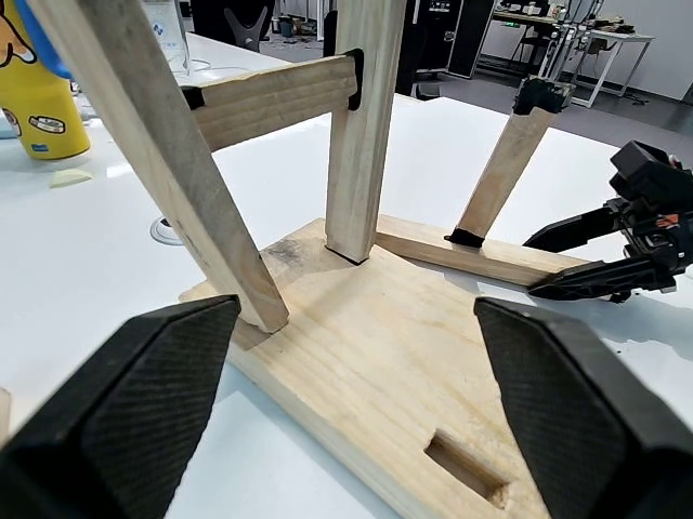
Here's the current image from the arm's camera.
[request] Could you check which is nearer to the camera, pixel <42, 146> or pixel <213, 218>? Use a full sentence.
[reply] Between pixel <42, 146> and pixel <213, 218>, the one closer to the camera is pixel <213, 218>.
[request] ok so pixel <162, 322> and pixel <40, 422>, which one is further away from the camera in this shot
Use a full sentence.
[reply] Ranking pixel <162, 322> and pixel <40, 422> by depth, the farther comes out as pixel <162, 322>.
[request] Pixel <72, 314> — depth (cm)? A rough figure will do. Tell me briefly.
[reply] The depth at pixel <72, 314> is 22 centimetres.
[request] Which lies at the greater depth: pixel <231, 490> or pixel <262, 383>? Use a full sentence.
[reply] As for pixel <231, 490> and pixel <262, 383>, the farther away is pixel <262, 383>.
